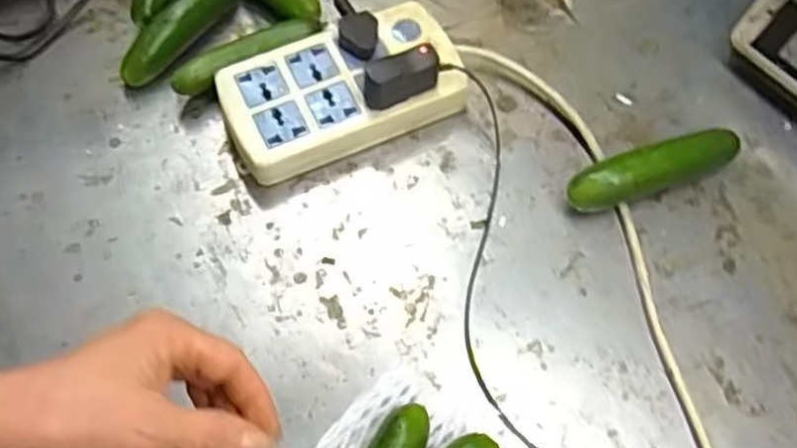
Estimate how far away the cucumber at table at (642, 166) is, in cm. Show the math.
Edges: (566, 196), (740, 143)
True size ≈ 13.3 cm
Size in the image = sqrt((740 - 566)^2 + (196 - 143)^2) = 182 px
Focal length ≈ 700 px
Depth = focal length * true size / size in the image = 700 * 13.3 / 182 = 51.2 cm
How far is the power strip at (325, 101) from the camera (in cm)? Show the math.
Edges: (228, 135), (456, 50)
True size ≈ 19.2 cm
Size in the image = sqrt((456 - 228)^2 + (135 - 50)^2) = 243 px
Depth = focal length * true size / size in the image = 700 * 19.2 / 243 = 55.3 cm
